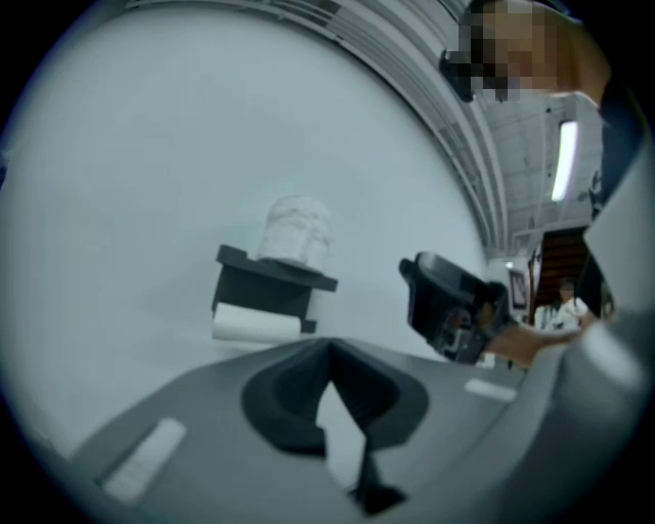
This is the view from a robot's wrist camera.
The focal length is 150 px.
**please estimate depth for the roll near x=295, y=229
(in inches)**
Roughly 7 in

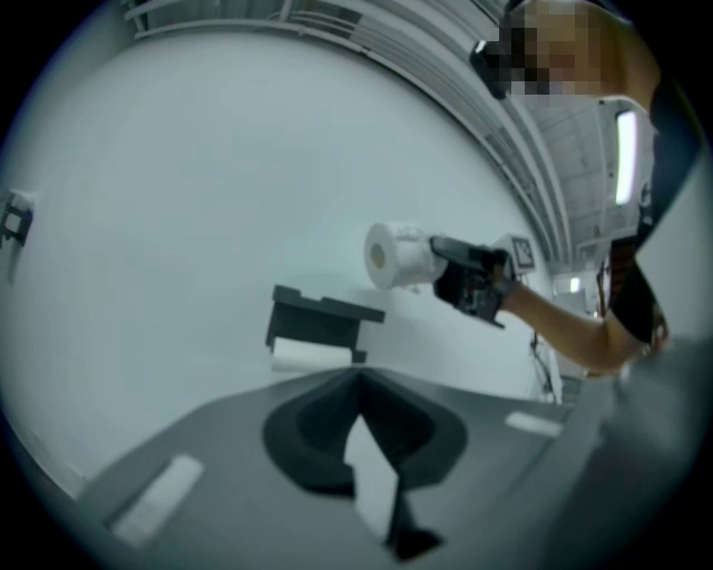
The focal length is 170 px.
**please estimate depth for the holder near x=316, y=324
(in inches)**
Roughly 12 in

